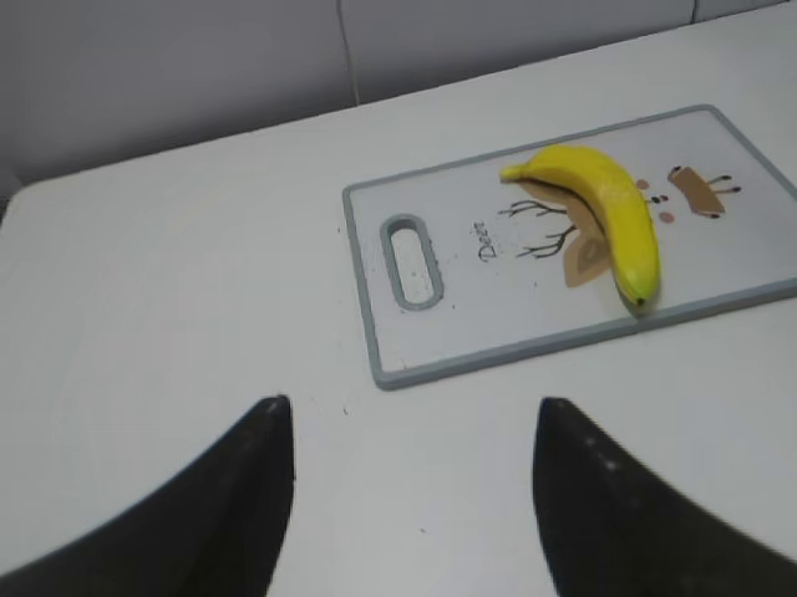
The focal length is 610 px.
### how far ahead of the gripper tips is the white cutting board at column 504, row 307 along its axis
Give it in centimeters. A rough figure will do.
31 cm

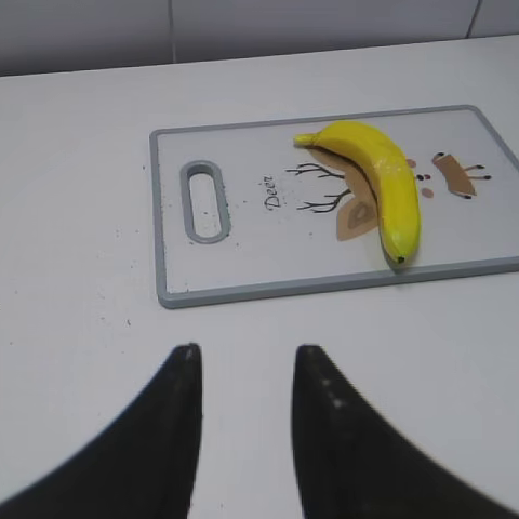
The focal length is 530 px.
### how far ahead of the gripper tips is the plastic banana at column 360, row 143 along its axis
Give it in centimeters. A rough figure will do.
39 cm

